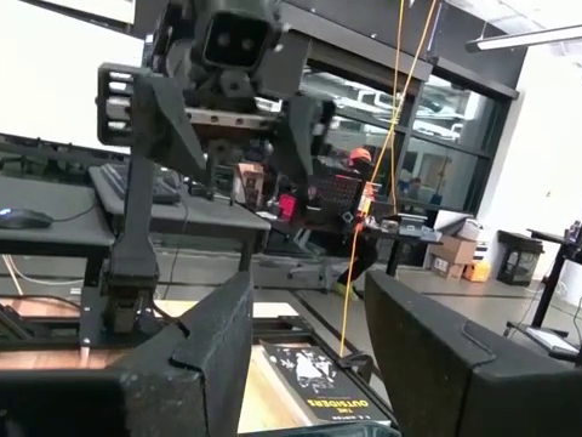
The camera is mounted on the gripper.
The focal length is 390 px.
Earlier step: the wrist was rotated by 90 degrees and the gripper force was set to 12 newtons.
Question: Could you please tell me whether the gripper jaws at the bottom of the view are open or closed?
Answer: The gripper jaws are open, with a gap between them.

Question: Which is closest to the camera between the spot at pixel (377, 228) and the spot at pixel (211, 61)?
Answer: the spot at pixel (211, 61)

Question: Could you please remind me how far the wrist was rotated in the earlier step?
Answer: The wrist was rotated by 90 degrees.

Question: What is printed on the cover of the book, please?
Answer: A black-and-white picture and yellow title lettering

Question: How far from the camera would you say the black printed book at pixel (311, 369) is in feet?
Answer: approximately 2 ft

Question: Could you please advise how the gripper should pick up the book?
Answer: Grip it gently but firmly by its edges, keeping it closed so the cover and pages don't bend.

